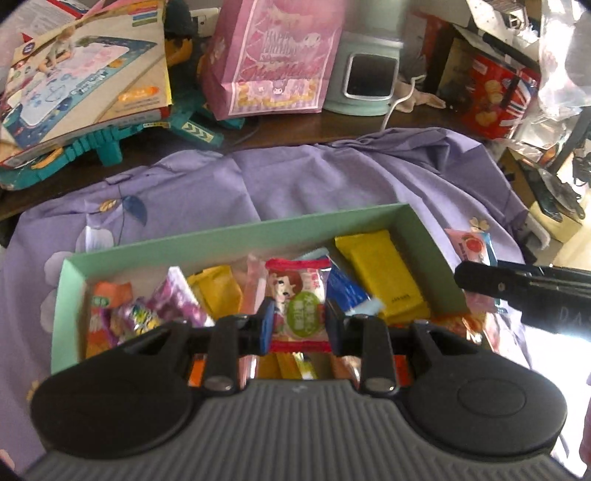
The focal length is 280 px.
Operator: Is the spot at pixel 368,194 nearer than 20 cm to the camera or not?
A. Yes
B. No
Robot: B.
